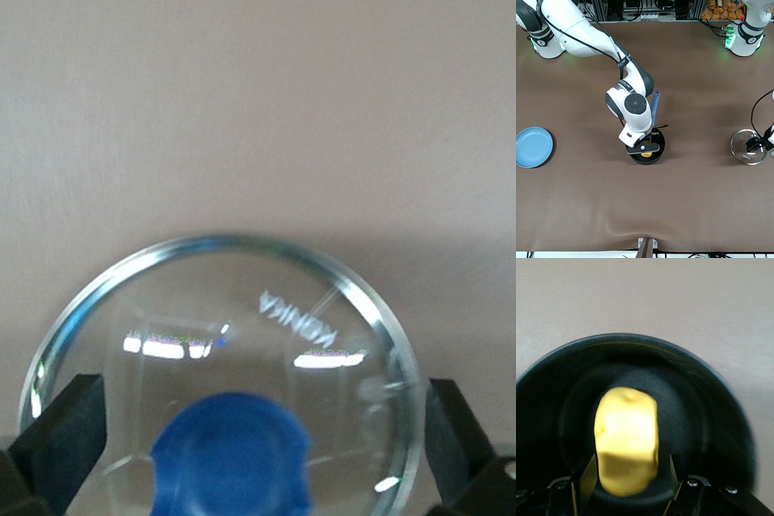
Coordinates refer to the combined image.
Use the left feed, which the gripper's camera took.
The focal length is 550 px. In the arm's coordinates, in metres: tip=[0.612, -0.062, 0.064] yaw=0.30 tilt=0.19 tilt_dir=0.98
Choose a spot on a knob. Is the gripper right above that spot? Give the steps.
Knob: at (233, 472)
Going straight down, the gripper lands at: (251, 350)
Error right in the image ≈ -0.011 m
Error up in the image ≈ -0.028 m
Image right, in the arm's axes = (cos(yaw), sin(yaw)) = (cos(0.30), sin(0.30)) = (0.955, 0.296)
Image up, in the arm's axes = (-sin(yaw), cos(yaw)) = (-0.296, 0.955)
Move = error right × image right + error up × image up = -0.011 × (0.955, 0.296) + (-0.028) × (-0.296, 0.955) = (-0.002, -0.030) m
Goal = tip + move = (0.612, -0.062) + (-0.002, -0.030) = (0.610, -0.092) m
Length of the move = √((-0.002)² + (-0.030)²) = 0.030 m
Lined up (within 0.02 m)? 0.030 ≥ 0.02, so no
